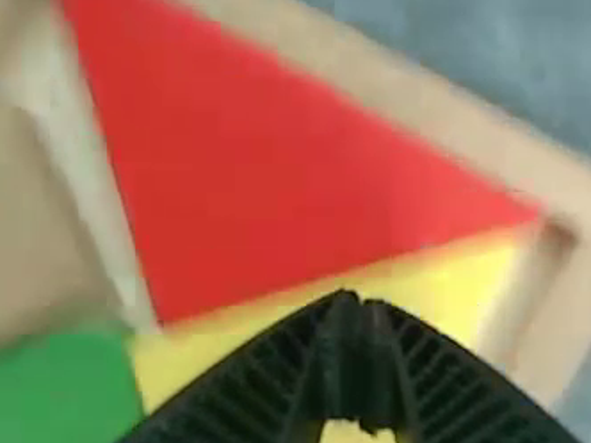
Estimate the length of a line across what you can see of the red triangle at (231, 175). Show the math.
True size ≈ 4.7 cm
Edge pixels: (157, 311), (291, 68)
Apparent size = sqrt((291 - 157)^2 + (311 - 68)^2) = 277 px
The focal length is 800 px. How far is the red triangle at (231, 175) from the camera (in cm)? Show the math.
Depth = focal length * true size / apparent size = 800 * 4.7 / 277 = 13.6 cm
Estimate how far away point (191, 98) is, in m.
0.134
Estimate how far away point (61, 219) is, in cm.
14.0
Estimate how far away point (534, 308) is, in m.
0.134
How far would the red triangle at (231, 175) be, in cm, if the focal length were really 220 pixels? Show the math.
Depth = focal length * true size / apparent size = 220 * 4.7 / 277 = 3.7 cm
